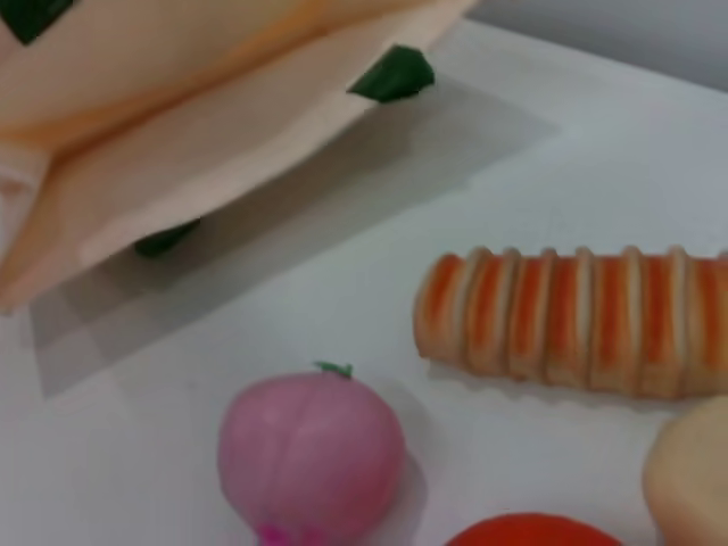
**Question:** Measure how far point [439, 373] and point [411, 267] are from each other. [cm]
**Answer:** 6.8 cm.

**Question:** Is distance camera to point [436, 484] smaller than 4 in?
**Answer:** No.

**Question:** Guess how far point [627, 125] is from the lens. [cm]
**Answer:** 40.0 cm.

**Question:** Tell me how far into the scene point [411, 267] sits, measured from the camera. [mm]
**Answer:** 346 mm.

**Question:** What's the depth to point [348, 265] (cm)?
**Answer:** 35.7 cm.

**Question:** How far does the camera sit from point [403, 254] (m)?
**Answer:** 0.355 m.

